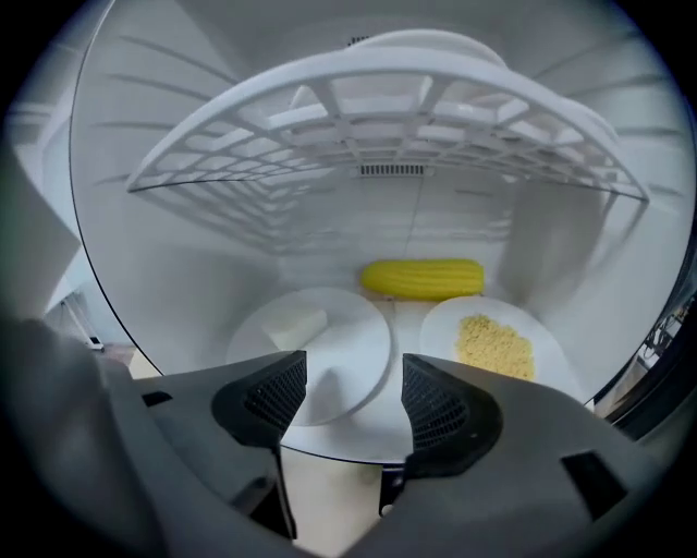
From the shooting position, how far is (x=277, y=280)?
9.59 inches

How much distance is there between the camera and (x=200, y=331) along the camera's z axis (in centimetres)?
11.6

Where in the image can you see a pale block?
(292, 325)

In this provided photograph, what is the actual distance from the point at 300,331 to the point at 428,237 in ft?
0.62

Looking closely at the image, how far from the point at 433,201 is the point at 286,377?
22.8cm

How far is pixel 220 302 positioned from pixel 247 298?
42 mm

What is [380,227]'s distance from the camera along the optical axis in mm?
207

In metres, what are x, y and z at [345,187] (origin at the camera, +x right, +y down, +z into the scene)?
(-0.005, -0.112, 0.195)

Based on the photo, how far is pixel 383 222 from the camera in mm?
204

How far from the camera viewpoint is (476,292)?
0.17 meters

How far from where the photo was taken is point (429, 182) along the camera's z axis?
0.576ft

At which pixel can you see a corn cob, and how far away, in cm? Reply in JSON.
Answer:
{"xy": [423, 278], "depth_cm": 18.9}

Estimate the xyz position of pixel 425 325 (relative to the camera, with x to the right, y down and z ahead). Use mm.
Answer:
(73, 48, 147)

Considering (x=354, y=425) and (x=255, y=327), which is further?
(x=255, y=327)

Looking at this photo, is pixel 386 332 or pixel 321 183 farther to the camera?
pixel 321 183

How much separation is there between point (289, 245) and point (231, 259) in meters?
0.09

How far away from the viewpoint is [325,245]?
228 millimetres

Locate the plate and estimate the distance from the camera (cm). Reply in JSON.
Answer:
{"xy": [316, 354], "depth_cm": 13.8}

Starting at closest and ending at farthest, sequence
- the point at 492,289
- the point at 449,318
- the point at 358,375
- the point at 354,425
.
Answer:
the point at 354,425 → the point at 358,375 → the point at 449,318 → the point at 492,289

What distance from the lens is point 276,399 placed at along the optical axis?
0.06 metres
